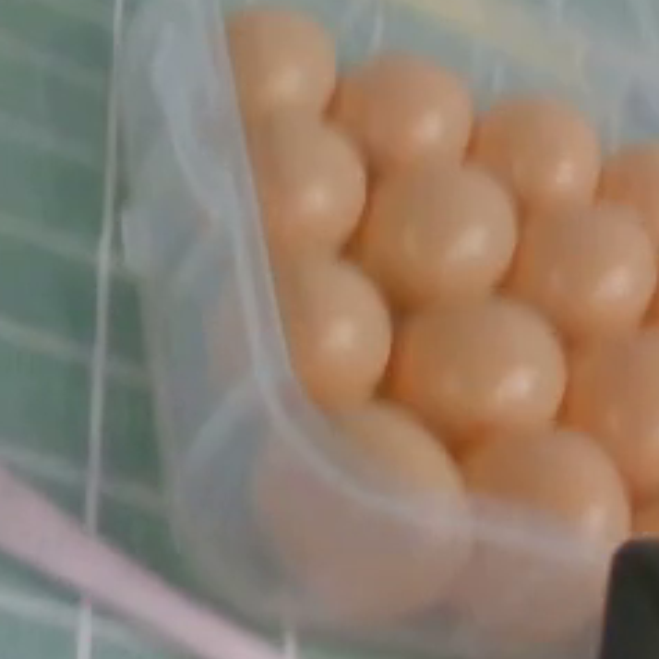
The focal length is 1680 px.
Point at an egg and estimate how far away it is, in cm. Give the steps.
Pixel: (436, 239)
Edge pixels: (352, 247), (516, 222)
Size in the image = sqrt((516 - 352)^2 + (247 - 222)^2) = 166 px
Real size ≈ 4.3 cm
Distance = focal length * real size / size in the image = 1680 * 4.3 / 166 = 43.5 cm
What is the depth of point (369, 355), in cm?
39.4
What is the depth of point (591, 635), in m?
0.367
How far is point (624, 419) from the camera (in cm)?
40.6
